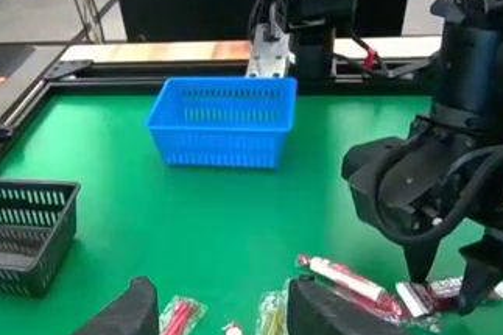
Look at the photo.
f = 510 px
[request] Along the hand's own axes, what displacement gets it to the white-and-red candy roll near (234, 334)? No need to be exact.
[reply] 0.03 metres right, 0.16 metres down and 0.23 metres forward.
